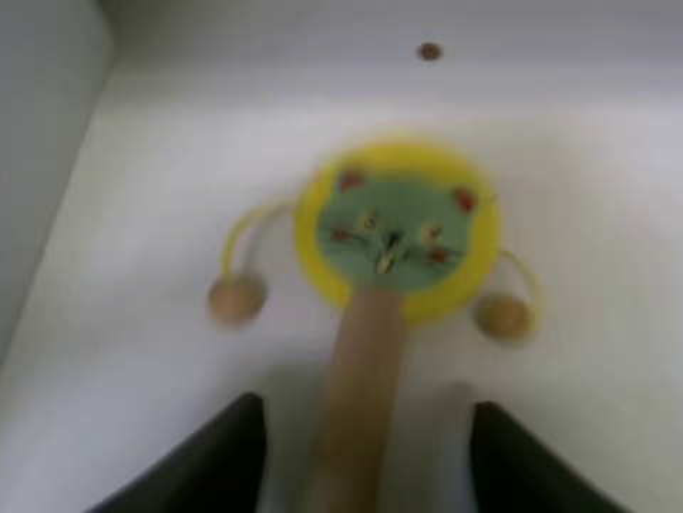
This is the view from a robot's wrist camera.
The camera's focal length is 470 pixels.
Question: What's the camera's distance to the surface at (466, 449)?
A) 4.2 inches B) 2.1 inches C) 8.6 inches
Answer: A)

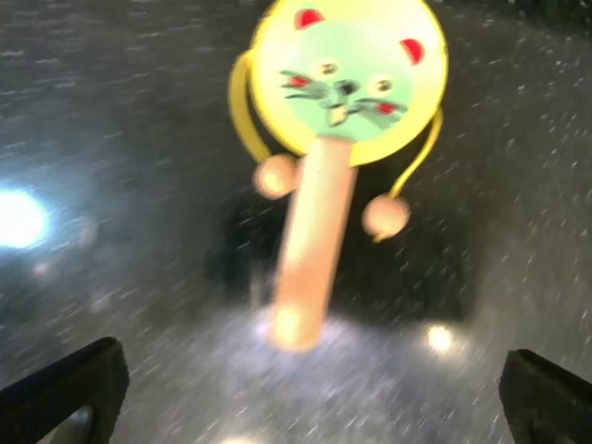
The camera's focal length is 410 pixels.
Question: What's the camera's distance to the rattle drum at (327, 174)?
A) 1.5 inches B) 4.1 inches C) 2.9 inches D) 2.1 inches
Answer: B)

